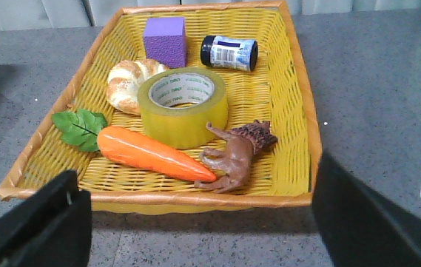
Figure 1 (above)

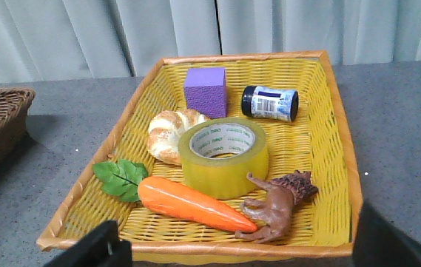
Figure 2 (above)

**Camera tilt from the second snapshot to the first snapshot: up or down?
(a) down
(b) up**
a

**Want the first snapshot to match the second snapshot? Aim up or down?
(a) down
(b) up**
b

